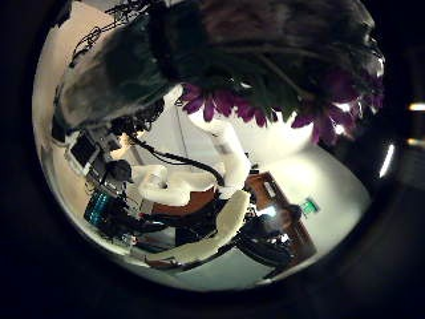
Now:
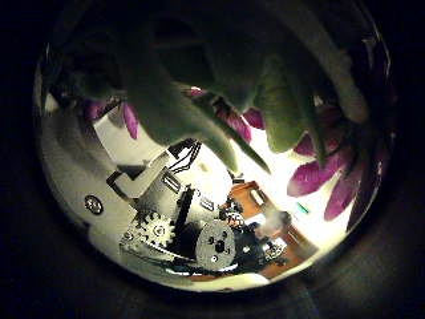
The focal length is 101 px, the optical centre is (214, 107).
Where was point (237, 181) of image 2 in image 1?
[252, 171]
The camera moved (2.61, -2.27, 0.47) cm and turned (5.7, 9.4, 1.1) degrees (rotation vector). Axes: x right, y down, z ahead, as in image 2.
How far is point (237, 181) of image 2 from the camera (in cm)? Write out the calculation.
Match in image 1: (252, 171)
Lens distortion: too large to triangulate
Depth by eye ≈ 134.5 cm
